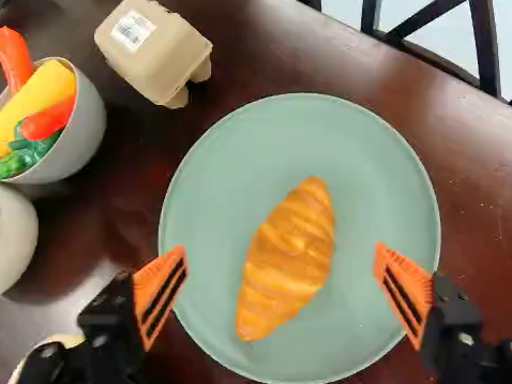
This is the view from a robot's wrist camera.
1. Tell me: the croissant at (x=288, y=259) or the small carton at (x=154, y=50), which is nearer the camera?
the croissant
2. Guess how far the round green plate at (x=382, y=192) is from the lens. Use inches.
8.7 inches
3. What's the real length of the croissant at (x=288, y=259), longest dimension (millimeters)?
124 millimeters
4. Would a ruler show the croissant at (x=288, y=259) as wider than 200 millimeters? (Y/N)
N
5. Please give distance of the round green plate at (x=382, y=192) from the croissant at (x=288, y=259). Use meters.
0.102 meters
